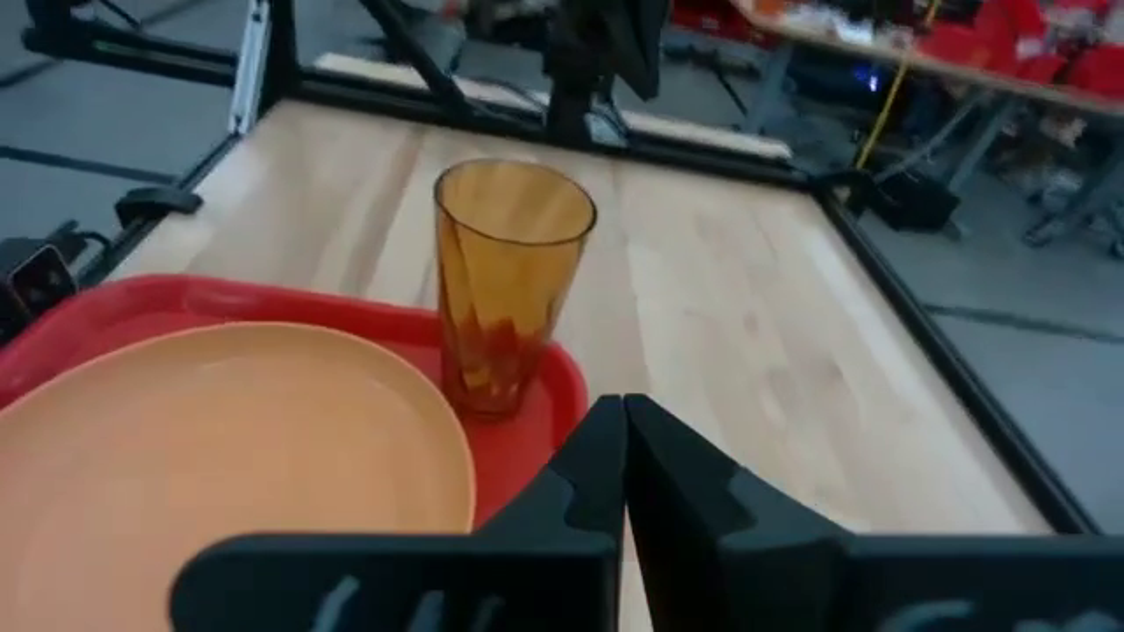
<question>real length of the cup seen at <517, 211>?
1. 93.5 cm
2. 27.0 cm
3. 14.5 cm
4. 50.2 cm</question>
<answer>3</answer>
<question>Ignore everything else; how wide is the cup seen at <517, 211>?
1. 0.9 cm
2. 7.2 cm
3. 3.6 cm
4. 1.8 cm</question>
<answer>2</answer>
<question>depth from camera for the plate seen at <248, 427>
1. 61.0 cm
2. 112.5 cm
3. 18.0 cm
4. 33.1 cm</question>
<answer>4</answer>
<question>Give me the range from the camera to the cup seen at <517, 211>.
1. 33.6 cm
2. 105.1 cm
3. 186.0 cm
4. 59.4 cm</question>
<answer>1</answer>
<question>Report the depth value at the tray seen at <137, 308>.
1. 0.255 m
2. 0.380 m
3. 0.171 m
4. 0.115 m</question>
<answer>2</answer>
